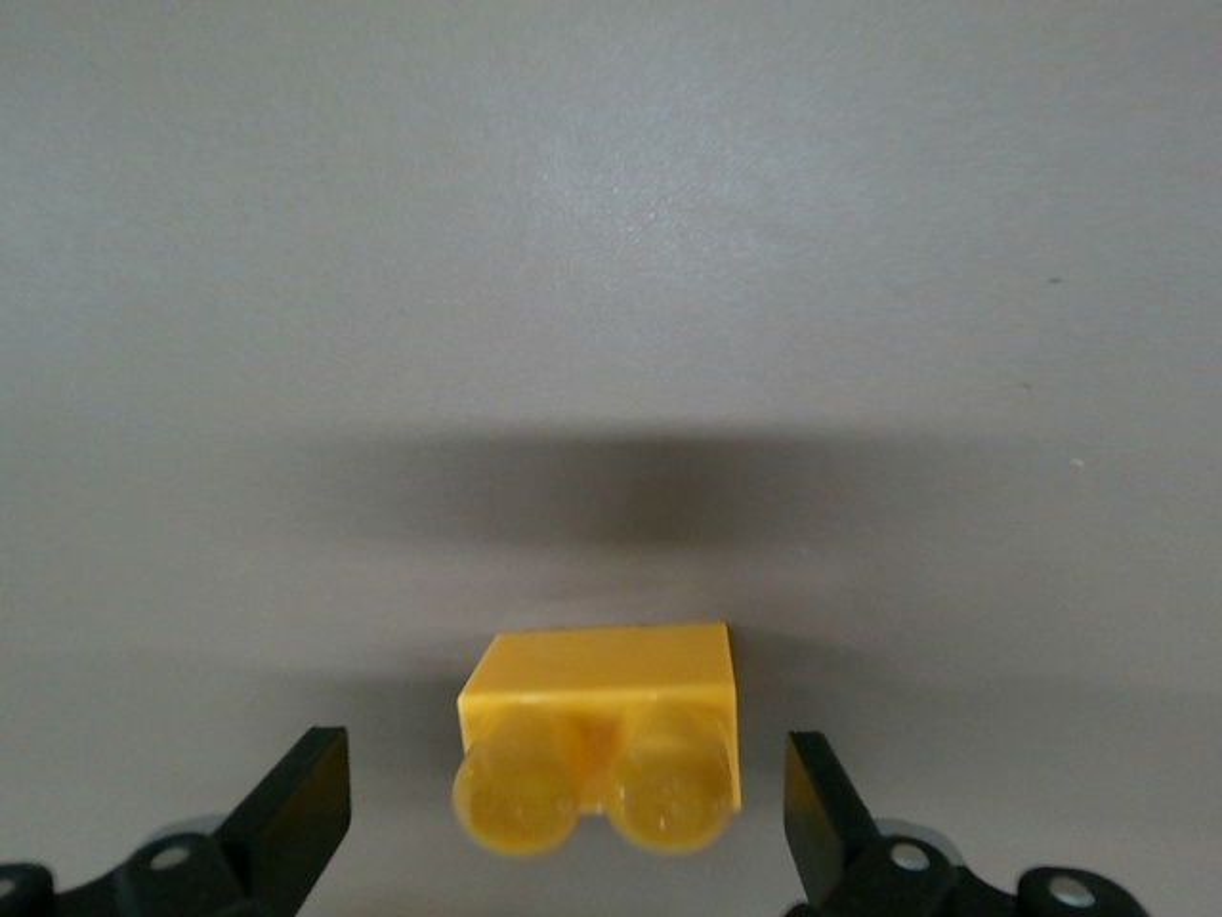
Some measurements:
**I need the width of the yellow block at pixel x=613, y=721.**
5.8 centimetres.

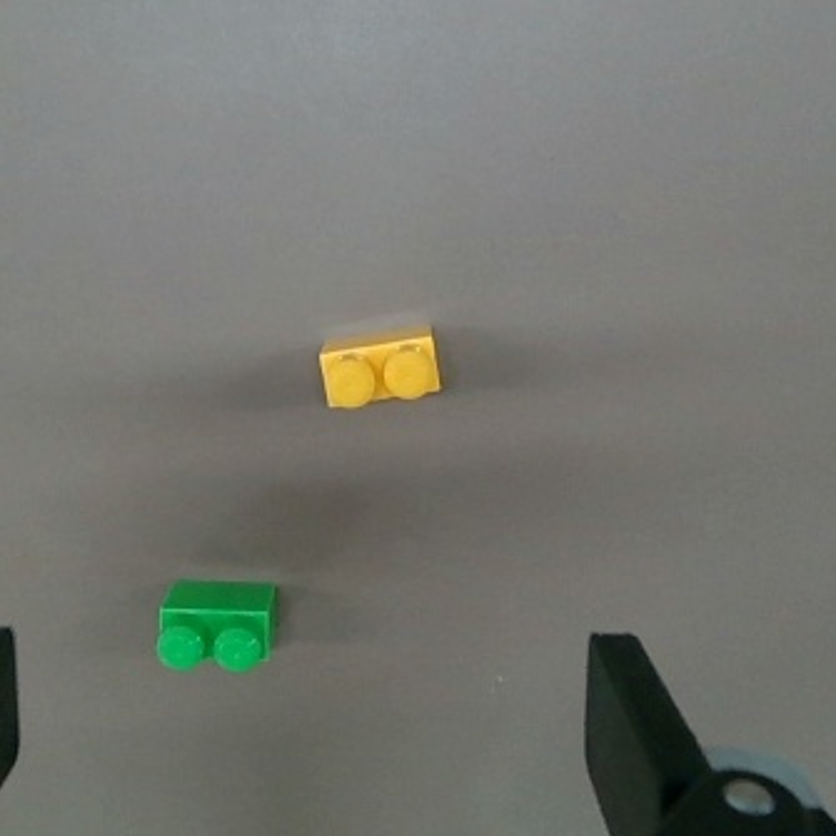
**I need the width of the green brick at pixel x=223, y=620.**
6.3 centimetres.

